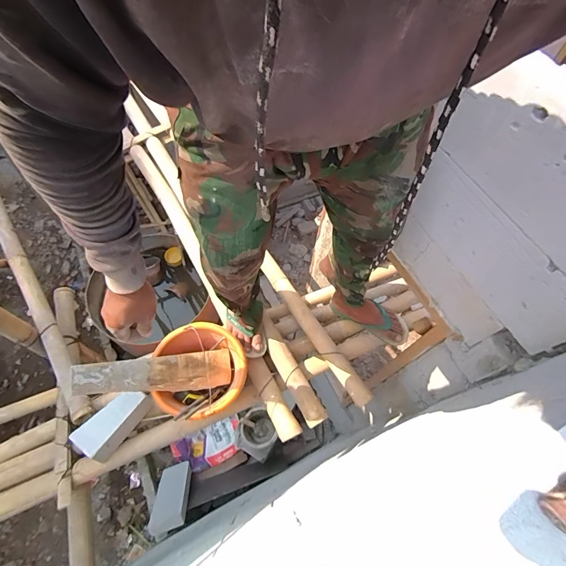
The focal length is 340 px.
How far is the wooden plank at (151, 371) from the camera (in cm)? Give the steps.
Edge pixels: (71, 384), (232, 367)
Real size ≈ 42.6 cm
Size in pixels = √((232 − 71)² + (384 − 367)²) = 162 px
Depth = focal length × real size ÷ size in pixels = 340 × 42.6 ÷ 162 = 89.4 cm
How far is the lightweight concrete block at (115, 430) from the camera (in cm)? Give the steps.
Edge pixels: (142, 392), (80, 454)
Real size ≈ 24.7 cm
Size in pixels = √((142 − 80)² + (454 − 392)²) = 88 px
Depth = focal length × real size ÷ size in pixels = 340 × 24.7 ÷ 88 = 95.4 cm
